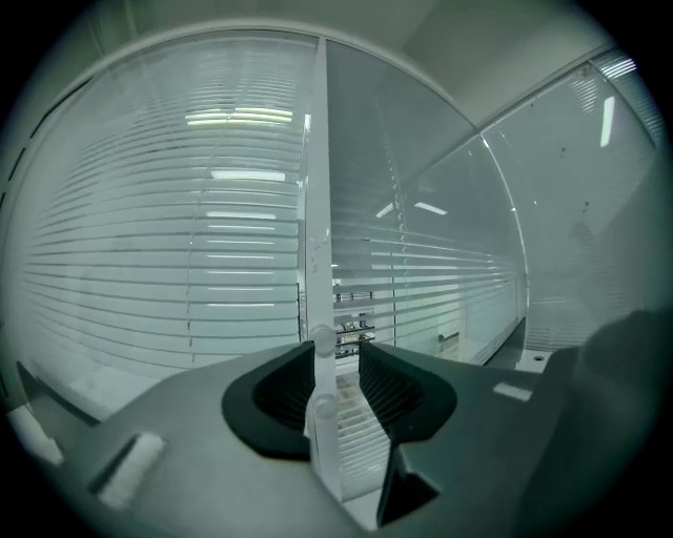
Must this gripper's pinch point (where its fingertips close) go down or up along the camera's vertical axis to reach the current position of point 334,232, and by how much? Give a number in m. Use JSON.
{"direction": "up", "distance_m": 0.103}

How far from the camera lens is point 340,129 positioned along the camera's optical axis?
27.0 cm

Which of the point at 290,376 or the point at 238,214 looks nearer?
the point at 290,376

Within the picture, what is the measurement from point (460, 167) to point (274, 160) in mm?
638

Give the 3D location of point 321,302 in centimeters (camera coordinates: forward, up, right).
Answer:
(18.9, -4.3, -1.8)

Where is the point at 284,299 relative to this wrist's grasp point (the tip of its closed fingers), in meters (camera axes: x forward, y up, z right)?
(0.079, 0.012, -0.072)

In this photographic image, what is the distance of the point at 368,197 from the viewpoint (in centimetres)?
26.5

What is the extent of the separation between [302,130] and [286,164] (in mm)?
89

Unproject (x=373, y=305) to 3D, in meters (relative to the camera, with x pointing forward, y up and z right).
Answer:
(0.239, -0.060, 0.059)

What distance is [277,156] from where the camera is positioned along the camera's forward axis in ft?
0.685

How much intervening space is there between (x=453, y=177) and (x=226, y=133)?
609 mm

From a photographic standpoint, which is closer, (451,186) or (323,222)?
(323,222)

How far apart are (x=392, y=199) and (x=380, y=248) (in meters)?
0.112

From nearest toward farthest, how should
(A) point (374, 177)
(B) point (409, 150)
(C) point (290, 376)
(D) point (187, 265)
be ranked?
(C) point (290, 376) < (D) point (187, 265) < (A) point (374, 177) < (B) point (409, 150)

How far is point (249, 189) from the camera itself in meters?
0.190

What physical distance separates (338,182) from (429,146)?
0.401 m

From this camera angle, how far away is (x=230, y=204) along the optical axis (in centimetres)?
17.9

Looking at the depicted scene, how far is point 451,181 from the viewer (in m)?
0.394

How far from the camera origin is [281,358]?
0.235ft

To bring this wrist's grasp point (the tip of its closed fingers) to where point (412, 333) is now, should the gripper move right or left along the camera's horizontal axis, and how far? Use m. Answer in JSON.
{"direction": "right", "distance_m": 0.134}

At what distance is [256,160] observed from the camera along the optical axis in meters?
0.197

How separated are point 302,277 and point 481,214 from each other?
0.659 meters

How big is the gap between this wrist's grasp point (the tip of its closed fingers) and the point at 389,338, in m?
0.170

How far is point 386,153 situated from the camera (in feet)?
0.999

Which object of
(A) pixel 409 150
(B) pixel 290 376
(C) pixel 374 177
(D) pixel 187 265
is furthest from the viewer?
(A) pixel 409 150

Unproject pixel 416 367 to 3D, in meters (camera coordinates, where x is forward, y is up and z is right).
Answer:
(0.057, -0.043, 0.034)
